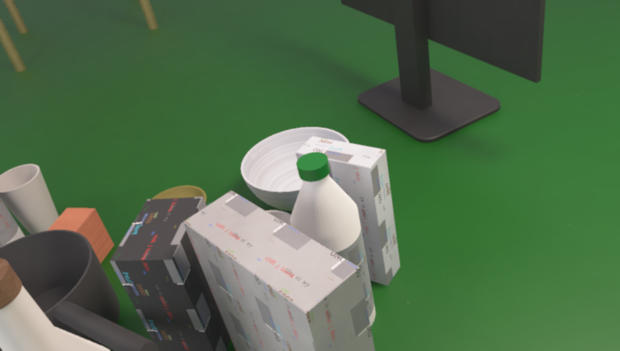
Which object has the greater depth, the monitor at (462, 31) or the point at (216, 12)?
The point at (216, 12).
What distance separates the cup at (28, 197) from the camera, in cm?
84.6cm.
camera to the box at (169, 278) distance pls
Answer in cm.
53.6cm.
